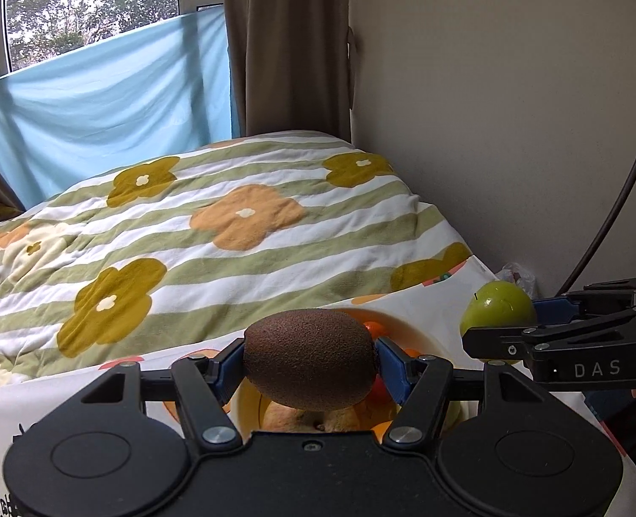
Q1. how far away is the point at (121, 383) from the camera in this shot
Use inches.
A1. Looks like 3.2in.

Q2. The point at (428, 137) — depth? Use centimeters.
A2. I'd say 97.3cm.

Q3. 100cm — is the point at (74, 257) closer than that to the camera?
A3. Yes

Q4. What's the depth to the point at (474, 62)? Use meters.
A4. Maybe 0.675m.

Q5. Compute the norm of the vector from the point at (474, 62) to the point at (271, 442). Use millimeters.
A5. Around 961mm.

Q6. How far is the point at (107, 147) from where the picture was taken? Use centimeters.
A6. Maybe 116.4cm.

